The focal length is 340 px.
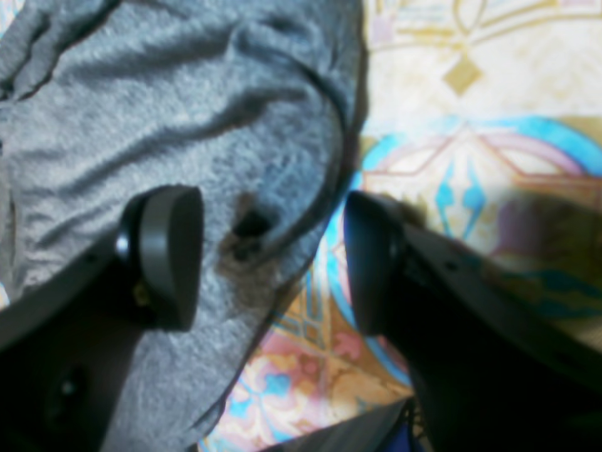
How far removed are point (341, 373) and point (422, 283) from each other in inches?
2.81

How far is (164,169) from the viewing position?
17.7cm

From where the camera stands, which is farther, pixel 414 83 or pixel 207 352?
pixel 207 352

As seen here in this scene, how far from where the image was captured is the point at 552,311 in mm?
90

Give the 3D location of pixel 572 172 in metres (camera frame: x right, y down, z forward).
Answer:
(0.060, -0.012, 0.083)

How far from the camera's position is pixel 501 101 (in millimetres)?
88

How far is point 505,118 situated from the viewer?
0.088 m

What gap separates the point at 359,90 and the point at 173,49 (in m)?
0.082

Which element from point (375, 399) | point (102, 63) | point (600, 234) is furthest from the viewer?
point (102, 63)

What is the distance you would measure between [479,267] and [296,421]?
0.109 metres

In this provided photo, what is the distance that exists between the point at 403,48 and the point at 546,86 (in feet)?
0.117

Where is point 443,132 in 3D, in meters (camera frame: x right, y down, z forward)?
(0.038, -0.025, 0.096)

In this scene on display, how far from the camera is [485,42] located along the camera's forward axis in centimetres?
8.7

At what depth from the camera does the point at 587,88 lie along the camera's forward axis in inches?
3.10

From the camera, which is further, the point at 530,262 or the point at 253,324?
the point at 253,324

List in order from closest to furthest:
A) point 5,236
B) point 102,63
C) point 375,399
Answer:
point 375,399 < point 102,63 < point 5,236

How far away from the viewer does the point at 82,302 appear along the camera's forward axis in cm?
6.5

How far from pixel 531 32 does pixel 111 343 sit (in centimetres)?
11.9

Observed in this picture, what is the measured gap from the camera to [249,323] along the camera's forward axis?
0.146m

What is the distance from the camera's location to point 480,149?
9.2 centimetres

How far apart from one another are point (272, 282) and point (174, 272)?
0.055 metres

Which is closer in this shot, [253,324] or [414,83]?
[414,83]

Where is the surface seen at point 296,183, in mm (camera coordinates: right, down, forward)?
(-2, -14, 111)
